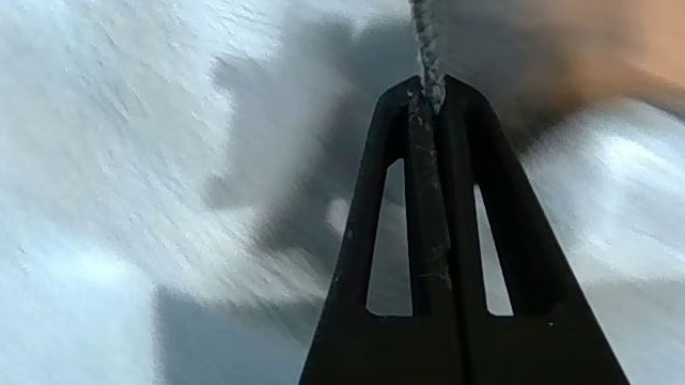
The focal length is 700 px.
**Depth ordering question: pixel column 76, row 356 in front of pixel column 392, row 6 relative to the camera?
[A] No
[B] Yes**
A

**Depth ordering question: pixel column 41, row 336 in front of pixel column 476, row 73 relative to the camera?
[A] No
[B] Yes**
A

**Pixel column 627, row 33 — depth?
[A] 28 cm
[B] 13 cm
[C] 59 cm**
B

**Has pixel column 465, row 76 got more than 6.6 cm of space between it and the camera?
[A] Yes
[B] No**
A

**Is the camera more than 33 cm away from pixel column 175, row 107?
[A] Yes
[B] No**
B

**Estimate the distance that separates pixel column 175, row 107 and pixel column 41, row 336.
[A] 3 cm
[B] 28 cm
[C] 6 cm
[D] 13 cm**
C

